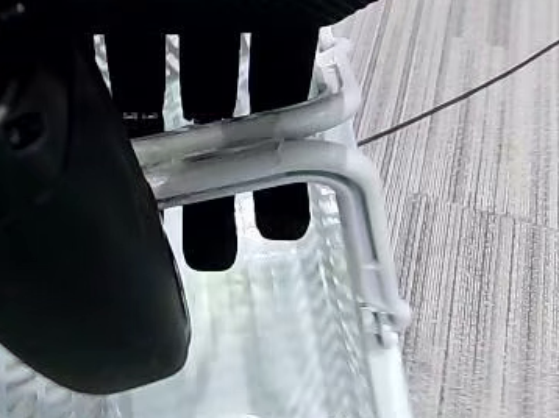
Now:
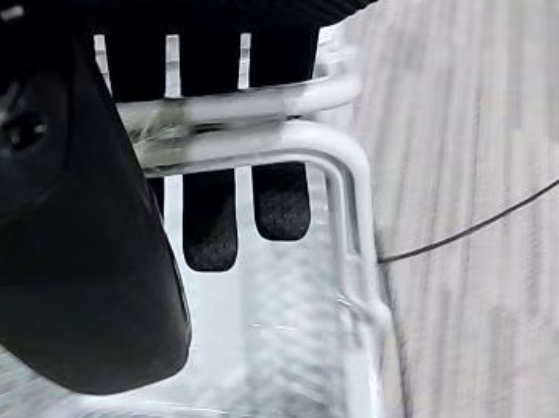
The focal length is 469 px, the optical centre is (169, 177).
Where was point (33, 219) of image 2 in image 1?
on the gripper
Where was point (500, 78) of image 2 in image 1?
[445, 0]
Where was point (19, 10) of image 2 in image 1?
on the gripper
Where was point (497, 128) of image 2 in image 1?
[437, 44]
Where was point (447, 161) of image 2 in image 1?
[381, 78]
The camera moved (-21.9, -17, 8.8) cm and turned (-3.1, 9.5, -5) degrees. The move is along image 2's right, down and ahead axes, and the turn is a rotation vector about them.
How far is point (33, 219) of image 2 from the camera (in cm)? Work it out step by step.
Same point in image 1: it moves with the camera, so can't triangulate
Estimated depth ≈ 6.1 cm
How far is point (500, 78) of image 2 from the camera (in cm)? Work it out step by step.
Same point in image 1: (445, 0)
Lens distortion: small
With the camera's turn undone = (445, 0) rotated by (3.1, -9.5, 5) degrees = (367, 6)
Parallax in x = 367 - 500 = -133 px
Pixels from centre = 367 - 169 = 198 px
Depth = (focal length * move right - pixels from centre * move ahead) / parallax = (469 * (-21.9) - 198 * 8.8) / (-133) = (-10271.1 - 1742.4) / (-133) = -12013.5 / (-133) = 90.3 cm
